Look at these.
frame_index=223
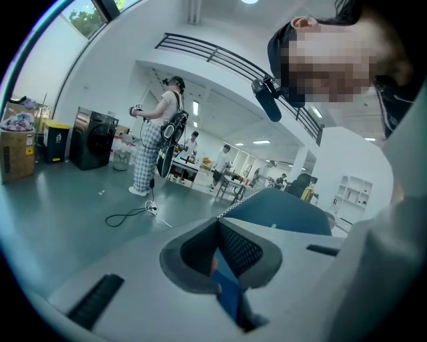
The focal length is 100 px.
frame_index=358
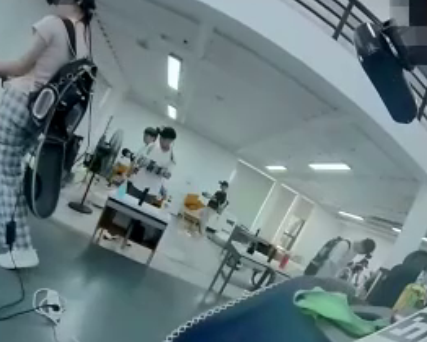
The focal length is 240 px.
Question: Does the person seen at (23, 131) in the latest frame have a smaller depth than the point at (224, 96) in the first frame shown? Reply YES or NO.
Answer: YES

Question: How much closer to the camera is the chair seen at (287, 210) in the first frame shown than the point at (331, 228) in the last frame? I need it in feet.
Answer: 17.9 feet

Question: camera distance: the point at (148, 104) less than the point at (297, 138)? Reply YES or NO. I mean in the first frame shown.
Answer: NO

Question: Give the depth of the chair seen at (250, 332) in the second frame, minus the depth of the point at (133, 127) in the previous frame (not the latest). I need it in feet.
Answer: -7.7 feet

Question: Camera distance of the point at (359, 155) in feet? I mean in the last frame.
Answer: 12.3 feet

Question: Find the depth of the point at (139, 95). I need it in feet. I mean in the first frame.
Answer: 7.3 feet

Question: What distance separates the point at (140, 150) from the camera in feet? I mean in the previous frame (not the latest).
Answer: 3.3 feet

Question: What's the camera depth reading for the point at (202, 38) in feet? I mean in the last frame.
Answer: 9.5 feet

